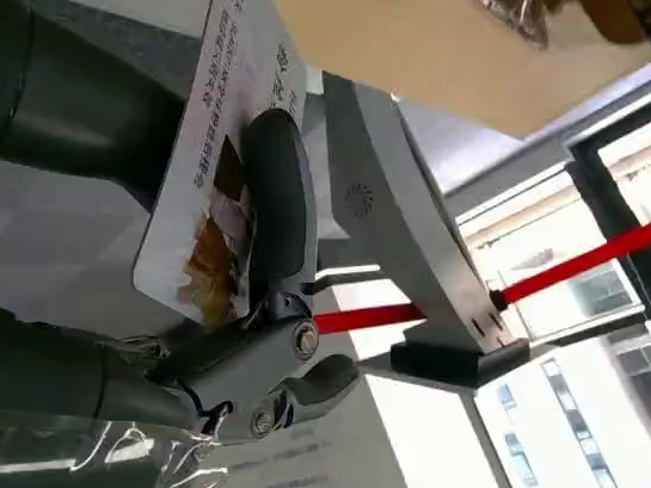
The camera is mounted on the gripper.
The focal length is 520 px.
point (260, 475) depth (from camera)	12 feet
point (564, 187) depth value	12 feet
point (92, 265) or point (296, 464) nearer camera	point (92, 265)
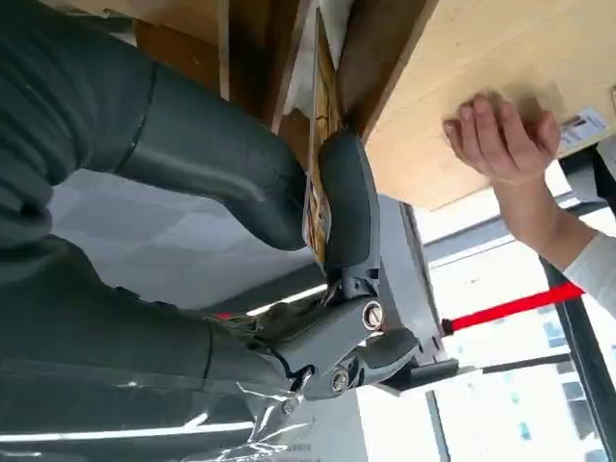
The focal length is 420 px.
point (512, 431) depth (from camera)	11 feet
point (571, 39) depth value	1 foot
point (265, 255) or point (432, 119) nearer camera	point (432, 119)
